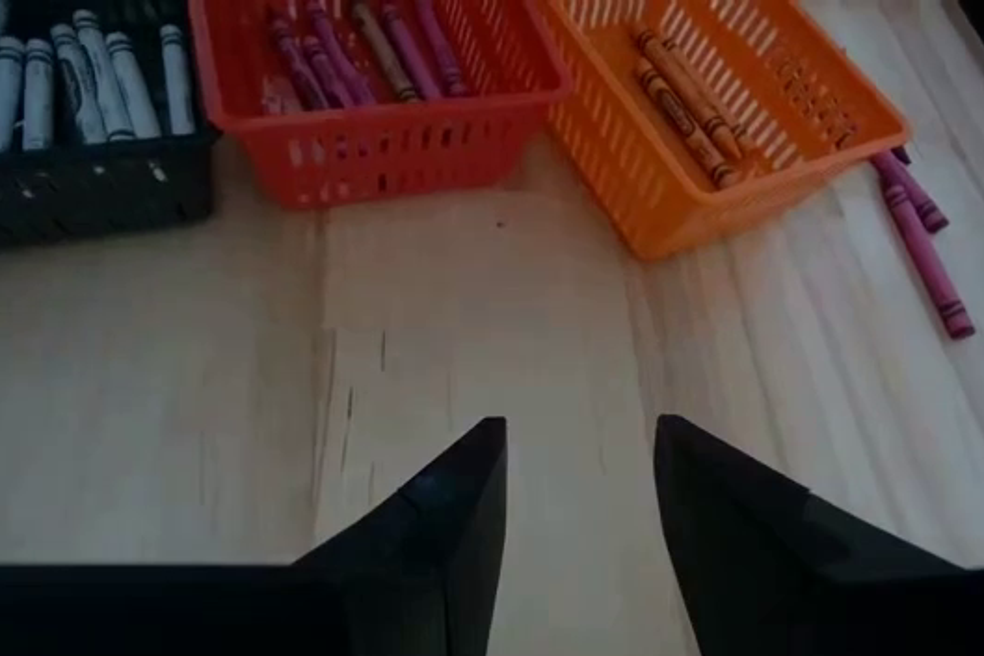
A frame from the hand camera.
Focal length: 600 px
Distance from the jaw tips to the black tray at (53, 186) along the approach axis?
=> The black tray at (53, 186): 8.0 cm.
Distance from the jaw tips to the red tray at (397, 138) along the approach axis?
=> The red tray at (397, 138): 11.1 cm.
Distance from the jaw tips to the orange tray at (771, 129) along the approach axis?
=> The orange tray at (771, 129): 19.7 cm.
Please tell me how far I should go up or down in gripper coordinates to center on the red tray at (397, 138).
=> Move the gripper 4.8 cm up.
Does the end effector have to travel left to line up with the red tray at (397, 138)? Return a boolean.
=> True
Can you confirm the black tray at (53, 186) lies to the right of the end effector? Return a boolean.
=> False
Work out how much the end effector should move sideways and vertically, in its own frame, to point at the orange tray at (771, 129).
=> Shift 10.2 cm right and 4.9 cm up.
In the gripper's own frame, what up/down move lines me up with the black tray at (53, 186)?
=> You'd move 3.6 cm up.
